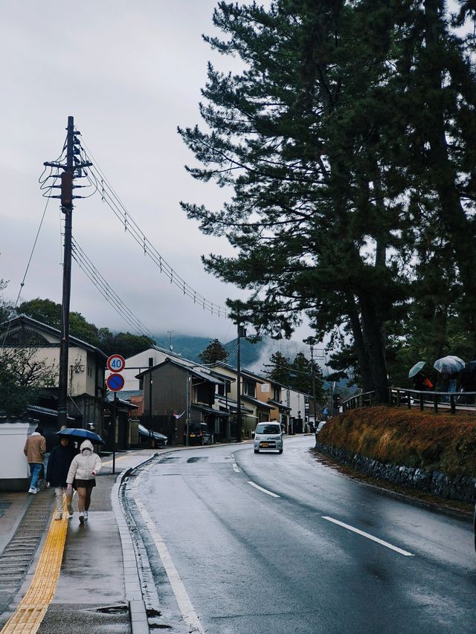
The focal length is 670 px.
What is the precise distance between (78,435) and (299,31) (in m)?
19.4

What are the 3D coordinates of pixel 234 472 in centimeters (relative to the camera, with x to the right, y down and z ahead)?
(-13, 593, 2569)

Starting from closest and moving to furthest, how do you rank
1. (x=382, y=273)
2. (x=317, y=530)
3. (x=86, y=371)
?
(x=317, y=530) < (x=382, y=273) < (x=86, y=371)

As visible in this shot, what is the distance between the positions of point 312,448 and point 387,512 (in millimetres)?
27945

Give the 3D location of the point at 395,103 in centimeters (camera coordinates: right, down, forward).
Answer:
(390, -529, 1669)

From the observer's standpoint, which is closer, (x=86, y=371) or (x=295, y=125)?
(x=295, y=125)

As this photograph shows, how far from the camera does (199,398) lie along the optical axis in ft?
229

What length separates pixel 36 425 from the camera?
754 inches

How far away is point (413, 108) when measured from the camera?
16.4m

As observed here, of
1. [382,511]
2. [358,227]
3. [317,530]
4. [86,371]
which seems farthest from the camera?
[86,371]

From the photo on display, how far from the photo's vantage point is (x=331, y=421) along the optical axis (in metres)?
37.4

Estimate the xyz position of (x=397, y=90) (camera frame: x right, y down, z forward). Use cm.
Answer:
(405, -575, 1709)

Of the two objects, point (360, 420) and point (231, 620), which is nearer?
point (231, 620)

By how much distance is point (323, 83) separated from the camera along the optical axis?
2530cm

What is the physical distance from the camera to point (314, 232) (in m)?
28.2

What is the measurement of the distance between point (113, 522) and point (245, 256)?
1735 centimetres

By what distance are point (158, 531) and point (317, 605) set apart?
6099 mm

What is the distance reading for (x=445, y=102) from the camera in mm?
15969

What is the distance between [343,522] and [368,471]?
10907 millimetres

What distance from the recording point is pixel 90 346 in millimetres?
41375

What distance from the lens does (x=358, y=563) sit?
945 centimetres

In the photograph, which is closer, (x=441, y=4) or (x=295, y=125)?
(x=441, y=4)

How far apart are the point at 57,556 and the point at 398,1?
1517 cm
